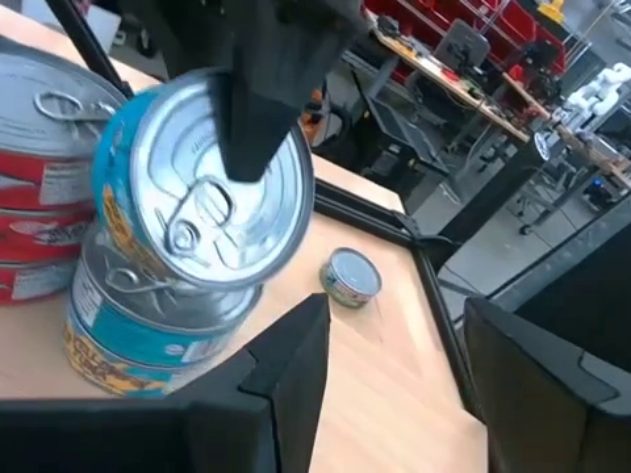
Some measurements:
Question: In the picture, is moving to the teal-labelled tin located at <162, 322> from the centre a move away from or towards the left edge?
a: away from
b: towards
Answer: b

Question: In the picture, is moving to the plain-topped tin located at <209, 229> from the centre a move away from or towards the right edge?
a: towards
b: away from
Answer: b

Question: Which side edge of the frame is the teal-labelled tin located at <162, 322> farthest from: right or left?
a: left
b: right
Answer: b

